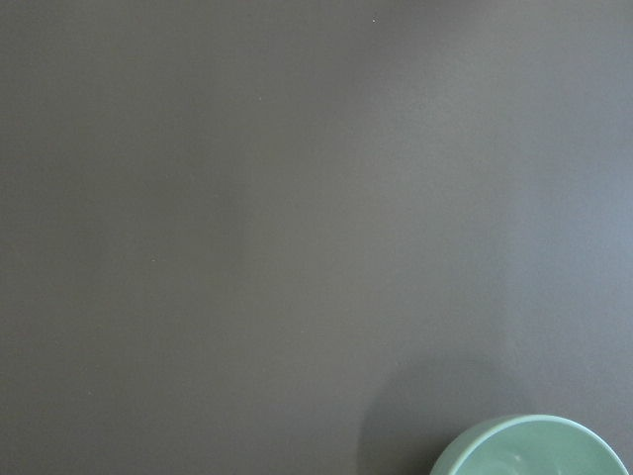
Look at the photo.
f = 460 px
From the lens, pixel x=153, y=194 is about 29.2 cm away.
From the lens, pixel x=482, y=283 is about 33.0 cm away.
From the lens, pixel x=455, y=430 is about 31.1 cm away.
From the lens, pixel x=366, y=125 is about 32.8 cm away.
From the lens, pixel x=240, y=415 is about 28.4 cm away.
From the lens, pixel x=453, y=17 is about 35.6 cm away.
